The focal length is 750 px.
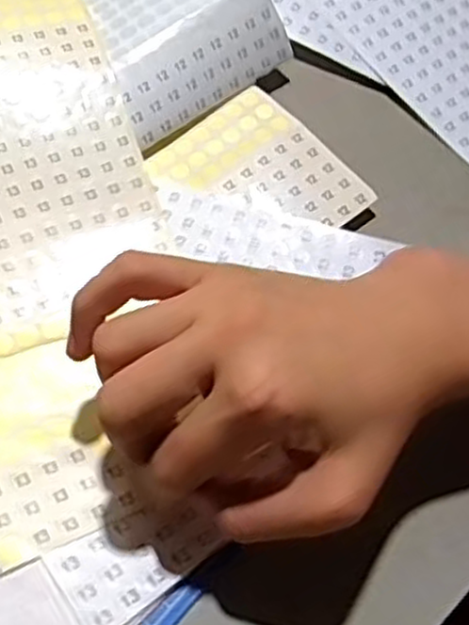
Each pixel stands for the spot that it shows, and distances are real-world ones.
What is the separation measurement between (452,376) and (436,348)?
0.038ft

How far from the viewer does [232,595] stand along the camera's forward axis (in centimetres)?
30.3

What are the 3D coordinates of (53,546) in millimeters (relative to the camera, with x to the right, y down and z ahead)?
(-71, 89, 298)

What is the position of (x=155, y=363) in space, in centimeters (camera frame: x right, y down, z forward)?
(-2.7, 1.6, 25.5)

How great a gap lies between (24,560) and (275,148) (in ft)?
0.75

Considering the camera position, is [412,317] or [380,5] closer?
[412,317]

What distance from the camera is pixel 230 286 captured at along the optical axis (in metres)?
0.26

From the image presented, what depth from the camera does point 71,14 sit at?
38.4cm

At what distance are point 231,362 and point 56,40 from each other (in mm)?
227

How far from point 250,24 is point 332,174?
96 millimetres

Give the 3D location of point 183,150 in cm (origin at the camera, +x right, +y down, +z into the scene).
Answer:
(-2.8, -8.7, 39.0)

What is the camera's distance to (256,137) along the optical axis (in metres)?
0.40

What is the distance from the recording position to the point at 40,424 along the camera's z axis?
12.47 inches

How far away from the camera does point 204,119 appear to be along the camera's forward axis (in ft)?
1.31

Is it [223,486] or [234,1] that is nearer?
[223,486]

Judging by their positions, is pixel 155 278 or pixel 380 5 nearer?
pixel 155 278

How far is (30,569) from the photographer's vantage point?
0.29m

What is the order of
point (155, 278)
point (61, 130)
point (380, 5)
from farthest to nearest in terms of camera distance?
point (380, 5) > point (61, 130) > point (155, 278)

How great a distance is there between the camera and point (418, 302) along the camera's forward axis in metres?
0.28

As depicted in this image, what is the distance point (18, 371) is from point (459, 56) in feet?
1.00

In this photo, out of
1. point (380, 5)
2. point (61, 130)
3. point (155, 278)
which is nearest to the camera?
point (155, 278)

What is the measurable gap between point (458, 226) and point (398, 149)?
0.05 metres

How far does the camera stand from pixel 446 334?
11.09 inches
